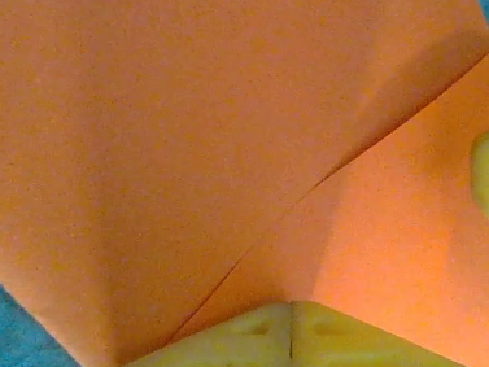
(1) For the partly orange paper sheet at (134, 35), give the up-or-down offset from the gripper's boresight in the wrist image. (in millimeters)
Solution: Up: 55 millimeters
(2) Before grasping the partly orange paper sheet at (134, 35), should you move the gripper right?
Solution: No
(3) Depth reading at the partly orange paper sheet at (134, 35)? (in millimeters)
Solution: 70 millimeters
